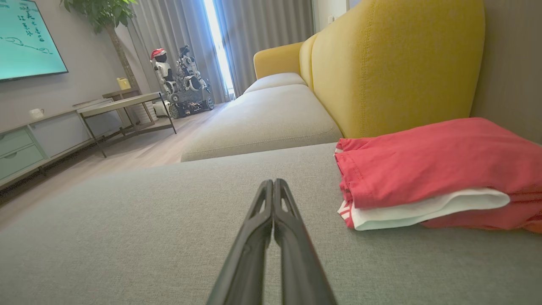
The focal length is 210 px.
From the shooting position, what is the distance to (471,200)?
17.1 centimetres

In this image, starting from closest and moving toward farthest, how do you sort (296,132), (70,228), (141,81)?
(70,228) < (296,132) < (141,81)

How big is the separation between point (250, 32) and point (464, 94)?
137.20 inches

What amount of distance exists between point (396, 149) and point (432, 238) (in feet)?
0.328

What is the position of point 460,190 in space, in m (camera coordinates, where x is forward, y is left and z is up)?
(0.176, -0.165, -0.019)

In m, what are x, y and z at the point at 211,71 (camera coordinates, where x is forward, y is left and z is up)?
(3.532, 1.021, 1.666)

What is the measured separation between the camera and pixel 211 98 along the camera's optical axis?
3.552 metres

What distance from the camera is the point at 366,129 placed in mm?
578

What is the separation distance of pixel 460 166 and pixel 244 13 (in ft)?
12.612

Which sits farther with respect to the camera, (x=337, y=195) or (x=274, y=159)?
(x=274, y=159)

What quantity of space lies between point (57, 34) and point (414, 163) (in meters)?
3.482

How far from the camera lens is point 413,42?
460mm

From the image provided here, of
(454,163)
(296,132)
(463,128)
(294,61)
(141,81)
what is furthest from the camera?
(141,81)

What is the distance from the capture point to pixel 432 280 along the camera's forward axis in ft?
0.547

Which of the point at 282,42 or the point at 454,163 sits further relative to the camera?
the point at 282,42

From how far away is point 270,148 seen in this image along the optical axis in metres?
0.659

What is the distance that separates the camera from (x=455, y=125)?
24.5 cm

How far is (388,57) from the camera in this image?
0.481 m

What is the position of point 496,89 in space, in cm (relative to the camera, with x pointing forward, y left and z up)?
(45.6, -52.2, 18.5)

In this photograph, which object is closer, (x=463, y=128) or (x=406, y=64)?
(x=463, y=128)

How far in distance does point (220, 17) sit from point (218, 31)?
196 millimetres

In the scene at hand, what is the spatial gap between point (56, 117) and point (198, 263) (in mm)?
2622

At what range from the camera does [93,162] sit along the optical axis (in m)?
1.948
